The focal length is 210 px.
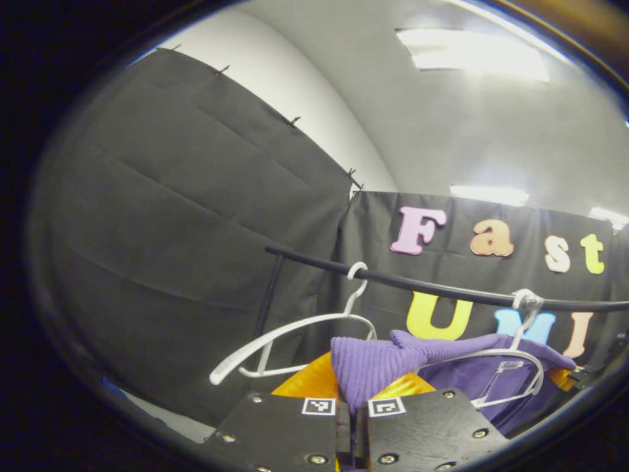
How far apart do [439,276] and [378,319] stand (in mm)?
347

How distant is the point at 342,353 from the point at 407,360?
3.8 cm

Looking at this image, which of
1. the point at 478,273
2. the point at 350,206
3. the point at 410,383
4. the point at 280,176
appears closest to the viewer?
the point at 410,383

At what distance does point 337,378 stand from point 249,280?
0.843 m

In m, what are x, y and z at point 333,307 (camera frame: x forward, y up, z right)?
(0.940, -0.383, 0.084)

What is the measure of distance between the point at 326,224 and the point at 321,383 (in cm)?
112.4

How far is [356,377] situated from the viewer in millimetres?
79

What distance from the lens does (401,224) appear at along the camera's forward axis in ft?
3.425

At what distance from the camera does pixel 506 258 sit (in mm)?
625

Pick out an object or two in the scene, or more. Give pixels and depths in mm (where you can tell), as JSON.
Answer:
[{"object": "rail", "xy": [450, 289], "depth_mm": 236}, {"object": "bare hanger", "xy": [293, 334]}, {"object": "garment", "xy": [423, 357]}]

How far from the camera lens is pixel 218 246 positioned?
2.584 ft

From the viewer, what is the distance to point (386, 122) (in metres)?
1.831

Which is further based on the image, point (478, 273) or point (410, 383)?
point (478, 273)

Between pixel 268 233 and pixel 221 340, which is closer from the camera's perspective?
pixel 221 340

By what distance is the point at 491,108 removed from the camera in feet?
3.267

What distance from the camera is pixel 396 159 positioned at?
90.69 inches

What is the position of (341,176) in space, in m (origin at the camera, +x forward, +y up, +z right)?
(1.349, 0.454, 0.169)

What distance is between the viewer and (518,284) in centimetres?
53.4
